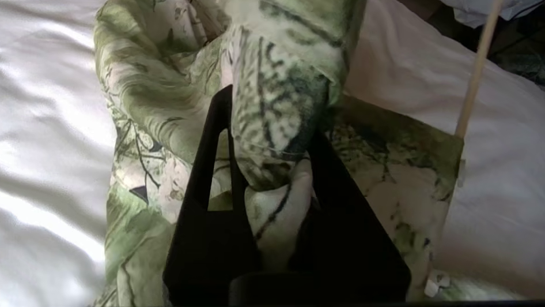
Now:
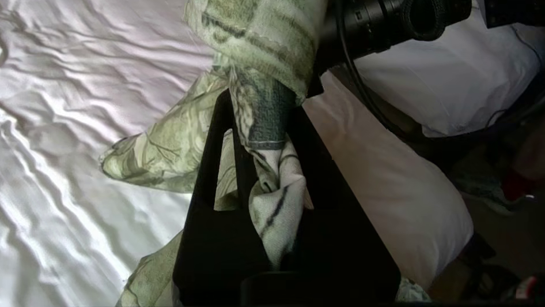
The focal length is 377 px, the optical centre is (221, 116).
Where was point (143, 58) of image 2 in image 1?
[4, 1]
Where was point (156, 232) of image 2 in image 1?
out of view
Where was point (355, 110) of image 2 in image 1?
[396, 18]
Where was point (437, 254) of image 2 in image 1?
out of view
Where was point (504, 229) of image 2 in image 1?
out of view
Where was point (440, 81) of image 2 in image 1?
out of view
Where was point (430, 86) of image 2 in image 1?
out of view
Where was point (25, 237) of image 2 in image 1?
out of view
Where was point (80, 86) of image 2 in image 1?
out of view
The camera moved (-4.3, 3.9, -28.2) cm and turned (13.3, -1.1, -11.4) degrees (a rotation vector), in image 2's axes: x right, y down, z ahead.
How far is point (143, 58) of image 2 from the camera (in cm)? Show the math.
In image 1: (4, 1)
Lens distortion: small
Corrected for the turn = (4, 1) rotated by (-13.3, 1.1, 11.4) degrees = (41, 55)
Disparity in x = 41 - 143 = -102 px
Pixels from centre = 41 - 221 = -180 px
Depth = (focal length * move right - pixels from centre * move ahead) / disparity = (377 * (-4.3) - (-180) * (-28.2)) / (-102) = (-1621.1 - 5076) / (-102) = -6697.1 / (-102) = 65.7 cm
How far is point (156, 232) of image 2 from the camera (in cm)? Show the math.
In image 1: out of view, so can't triangulate
Depth ≈ 47.3 cm
